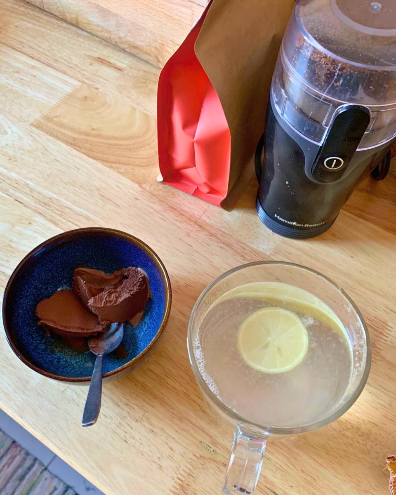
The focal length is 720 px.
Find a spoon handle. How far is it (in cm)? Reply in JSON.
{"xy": [94, 394], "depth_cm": 60.6}
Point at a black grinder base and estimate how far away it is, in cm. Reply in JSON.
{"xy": [289, 229], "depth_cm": 76.9}
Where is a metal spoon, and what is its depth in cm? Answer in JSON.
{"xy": [96, 378], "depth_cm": 61.6}
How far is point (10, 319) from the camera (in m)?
0.650
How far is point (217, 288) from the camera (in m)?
0.666
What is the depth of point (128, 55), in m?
0.934
